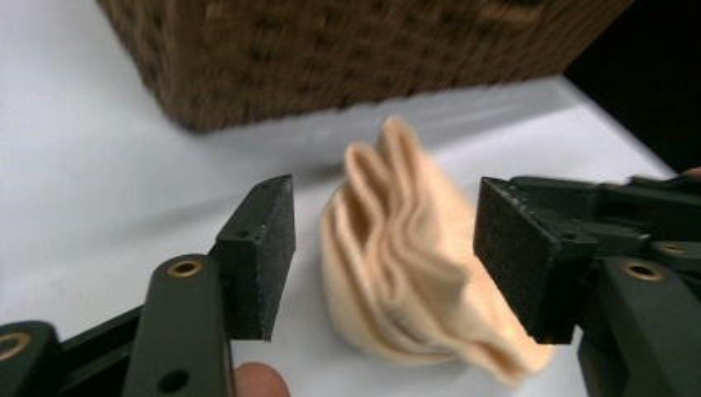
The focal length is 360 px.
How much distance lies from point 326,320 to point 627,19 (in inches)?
15.66

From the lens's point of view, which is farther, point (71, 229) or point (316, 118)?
point (316, 118)

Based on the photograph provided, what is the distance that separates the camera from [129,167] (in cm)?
12.7

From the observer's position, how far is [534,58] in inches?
11.69

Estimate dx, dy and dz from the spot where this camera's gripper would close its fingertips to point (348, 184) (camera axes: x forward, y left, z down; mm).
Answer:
(32, 11, -8)

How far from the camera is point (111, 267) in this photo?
0.106 meters

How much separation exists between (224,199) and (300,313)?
5.1cm

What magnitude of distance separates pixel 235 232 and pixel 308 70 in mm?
107

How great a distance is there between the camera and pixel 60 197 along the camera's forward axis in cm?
11.2

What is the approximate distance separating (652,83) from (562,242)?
38.0 cm

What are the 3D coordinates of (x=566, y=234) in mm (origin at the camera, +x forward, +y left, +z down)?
(71, -43, 7)

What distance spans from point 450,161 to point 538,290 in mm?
141

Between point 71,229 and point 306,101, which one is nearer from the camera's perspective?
point 71,229

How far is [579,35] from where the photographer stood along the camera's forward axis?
0.308 m

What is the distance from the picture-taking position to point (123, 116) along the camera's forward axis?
0.455 ft

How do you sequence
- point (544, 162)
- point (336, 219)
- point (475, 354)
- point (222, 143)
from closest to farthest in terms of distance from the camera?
1. point (475, 354)
2. point (336, 219)
3. point (222, 143)
4. point (544, 162)

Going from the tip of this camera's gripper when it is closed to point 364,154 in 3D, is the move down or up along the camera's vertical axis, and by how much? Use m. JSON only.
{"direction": "up", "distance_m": 0.020}

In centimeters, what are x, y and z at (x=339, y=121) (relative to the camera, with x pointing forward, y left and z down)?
(18.9, 0.5, -4.0)

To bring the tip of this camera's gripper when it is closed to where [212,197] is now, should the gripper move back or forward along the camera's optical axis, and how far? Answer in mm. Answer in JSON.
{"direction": "forward", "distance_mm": 21}

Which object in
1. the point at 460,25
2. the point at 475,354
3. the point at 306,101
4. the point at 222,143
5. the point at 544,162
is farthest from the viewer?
the point at 544,162

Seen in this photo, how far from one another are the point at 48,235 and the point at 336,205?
0.290ft

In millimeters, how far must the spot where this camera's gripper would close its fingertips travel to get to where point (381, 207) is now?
26

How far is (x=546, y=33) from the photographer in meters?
0.272

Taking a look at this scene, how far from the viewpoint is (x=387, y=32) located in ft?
0.556

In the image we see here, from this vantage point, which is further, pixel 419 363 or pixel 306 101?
pixel 306 101

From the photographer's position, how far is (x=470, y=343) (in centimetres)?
10.6

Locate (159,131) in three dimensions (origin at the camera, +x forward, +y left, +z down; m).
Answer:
(0.141, 0.075, -0.026)
